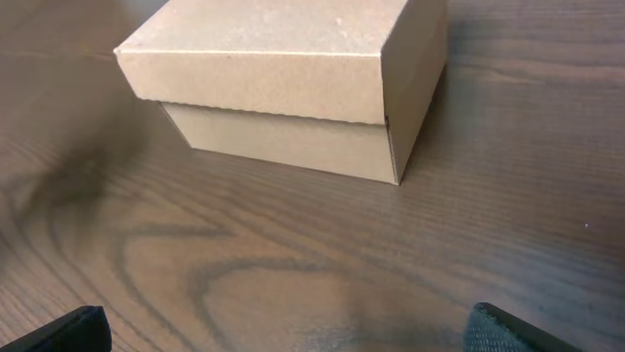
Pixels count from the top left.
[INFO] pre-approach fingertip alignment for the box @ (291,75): 0 centimeters to the right, 5 centimeters up.
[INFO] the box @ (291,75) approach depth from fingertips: 14 centimeters.
